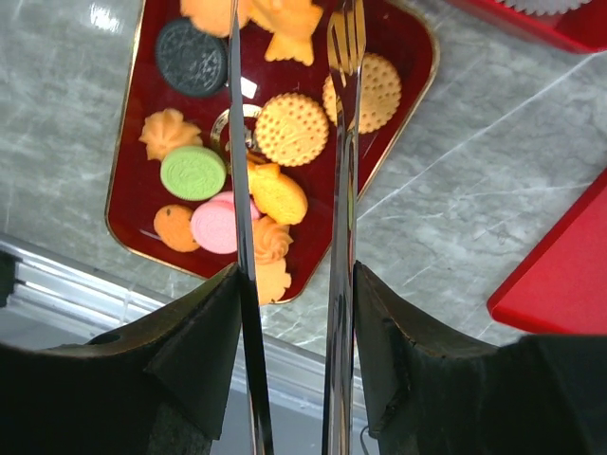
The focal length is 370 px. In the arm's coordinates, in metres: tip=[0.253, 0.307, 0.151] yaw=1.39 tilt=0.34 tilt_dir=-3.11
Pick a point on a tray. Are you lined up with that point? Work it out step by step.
Tray: pixel (399, 33)
Spot straight below the gripper: (319, 155)
Offset right in the picture ≈ 0.047 m
Offset up in the picture ≈ 0.078 m
Picture right, in the arm's axes = (cos(yaw), sin(yaw)) = (cos(1.39), sin(1.39)) = (0.180, 0.984)
Picture up, in the arm's axes = (-sin(yaw), cos(yaw)) = (-0.984, 0.180)
Move = offset right · picture right + offset up · picture up = 0.047 · (0.180, 0.984) + 0.078 · (-0.984, 0.180) = (-0.068, 0.060) m
New position = tip + move = (0.253, 0.307) + (-0.068, 0.060) = (0.185, 0.367) m
Length of the move = √((-0.068)² + 0.060²) = 0.091 m
Lined up (within 0.02 m)? 0.091 ≥ 0.02, so no
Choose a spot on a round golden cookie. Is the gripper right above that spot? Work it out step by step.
Round golden cookie: pixel (291, 127)
Spot straight below the gripper: (319, 155)
Offset right in the picture ≈ -0.017 m
Offset up in the picture ≈ 0.023 m
Picture right, in the arm's axes = (cos(yaw), sin(yaw)) = (cos(1.39), sin(1.39)) = (0.180, 0.984)
Picture up, in the arm's axes = (-sin(yaw), cos(yaw)) = (-0.984, 0.180)
Move = offset right · picture right + offset up · picture up = -0.017 · (0.180, 0.984) + 0.023 · (-0.984, 0.180) = (-0.026, -0.013) m
New position = tip + move = (0.253, 0.307) + (-0.026, -0.013) = (0.227, 0.294) m
Length of the move = √((-0.026)² + (-0.013)²) = 0.029 m
Lined up (within 0.02 m)? 0.029 ≥ 0.02, so no
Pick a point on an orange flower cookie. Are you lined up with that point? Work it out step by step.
Orange flower cookie: pixel (165, 132)
Spot straight below the gripper: (319, 155)
Offset right in the picture ≈ -0.105 m
Offset up in the picture ≈ 0.018 m
Picture right, in the arm's axes = (cos(yaw), sin(yaw)) = (cos(1.39), sin(1.39)) = (0.180, 0.984)
Picture up, in the arm's axes = (-sin(yaw), cos(yaw)) = (-0.984, 0.180)
Move = offset right · picture right + offset up · picture up = -0.105 · (0.180, 0.984) + 0.018 · (-0.984, 0.180) = (-0.037, -0.100) m
New position = tip + move = (0.253, 0.307) + (-0.037, -0.100) = (0.216, 0.207) m
Length of the move = √((-0.037)² + (-0.100)²) = 0.107 m
Lined up (within 0.02 m)? 0.107 ≥ 0.02, so no
